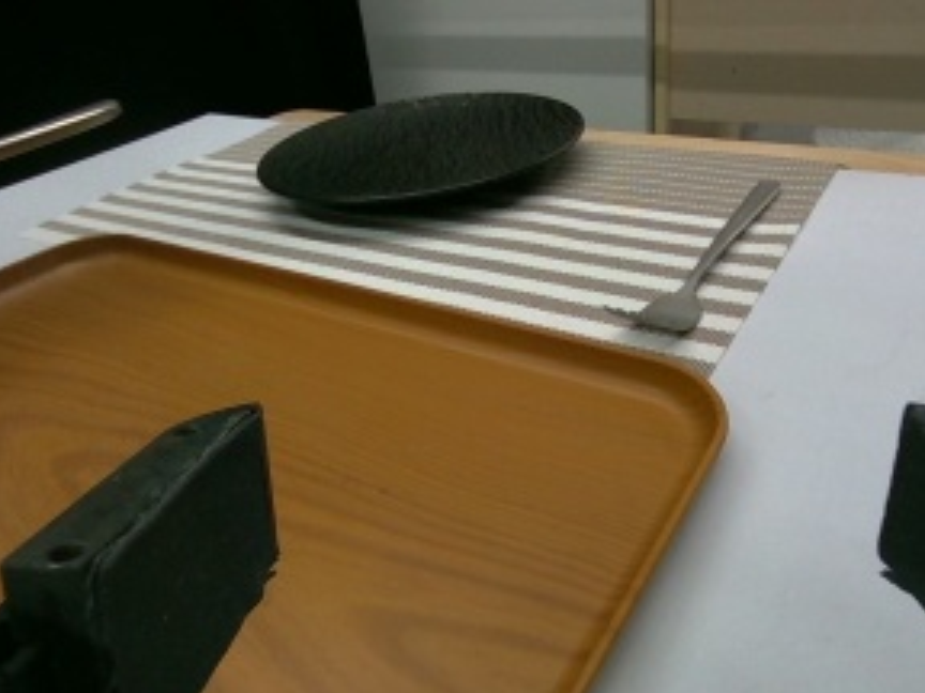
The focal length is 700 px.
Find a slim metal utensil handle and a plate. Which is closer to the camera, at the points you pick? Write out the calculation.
Slim metal utensil handle: pixel (762, 194), depth ≈ 36.8 cm
Plate: pixel (406, 152), depth ≈ 46.7 cm
Compare the depths: 36.8 < 46.7
Answer: slim metal utensil handle
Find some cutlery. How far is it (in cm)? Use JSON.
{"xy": [672, 312], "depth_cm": 28.2}
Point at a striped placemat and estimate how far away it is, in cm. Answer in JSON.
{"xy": [582, 242], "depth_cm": 34.7}
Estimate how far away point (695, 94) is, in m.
1.426
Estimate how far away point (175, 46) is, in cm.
118.4
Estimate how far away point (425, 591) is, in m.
0.181
